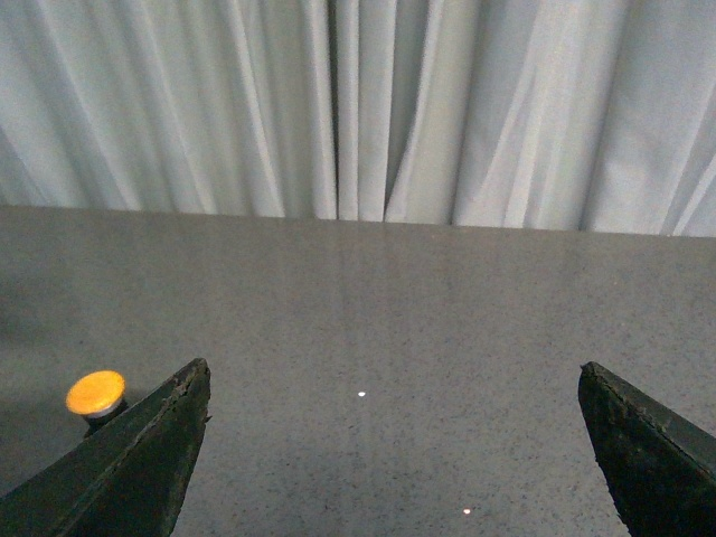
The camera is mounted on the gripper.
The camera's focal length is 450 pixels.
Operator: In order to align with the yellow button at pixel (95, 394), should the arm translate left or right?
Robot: Hmm, left.
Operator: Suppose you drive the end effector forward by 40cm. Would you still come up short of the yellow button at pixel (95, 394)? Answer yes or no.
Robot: no
